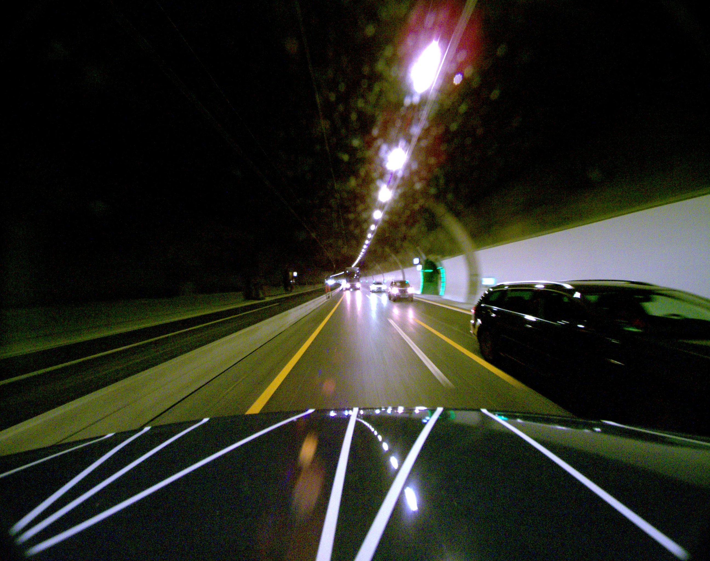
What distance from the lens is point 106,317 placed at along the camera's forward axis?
9679mm

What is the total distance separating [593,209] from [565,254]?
69.7 inches

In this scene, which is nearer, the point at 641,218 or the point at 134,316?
the point at 641,218

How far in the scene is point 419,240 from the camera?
21.0 meters

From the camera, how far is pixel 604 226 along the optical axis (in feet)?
21.9

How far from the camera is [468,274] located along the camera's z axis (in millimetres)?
15347

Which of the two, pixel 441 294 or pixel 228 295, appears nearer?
pixel 228 295

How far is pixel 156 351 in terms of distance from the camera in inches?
256

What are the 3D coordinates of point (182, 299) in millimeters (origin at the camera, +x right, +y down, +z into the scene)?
(-9789, 900, 14039)

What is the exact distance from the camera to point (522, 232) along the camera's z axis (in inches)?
381

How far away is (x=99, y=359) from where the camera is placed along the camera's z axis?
5932 millimetres

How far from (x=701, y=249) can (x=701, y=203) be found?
2.98ft

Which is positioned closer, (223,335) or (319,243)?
(223,335)

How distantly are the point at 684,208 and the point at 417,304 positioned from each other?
12484 mm

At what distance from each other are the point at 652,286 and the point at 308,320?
10.5 metres

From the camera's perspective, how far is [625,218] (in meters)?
6.09

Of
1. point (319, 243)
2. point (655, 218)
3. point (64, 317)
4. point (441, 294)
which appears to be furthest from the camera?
point (319, 243)

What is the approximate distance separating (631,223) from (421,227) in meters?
12.9

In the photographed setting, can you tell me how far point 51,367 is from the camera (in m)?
5.43

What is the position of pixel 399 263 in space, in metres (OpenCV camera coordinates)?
(5.99, -2.73, 34.83)

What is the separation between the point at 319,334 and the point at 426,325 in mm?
3971

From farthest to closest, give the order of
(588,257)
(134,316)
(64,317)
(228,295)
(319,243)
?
1. (319,243)
2. (228,295)
3. (134,316)
4. (64,317)
5. (588,257)

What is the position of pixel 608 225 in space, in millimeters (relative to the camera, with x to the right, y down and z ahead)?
(6616, -1520, 6553)
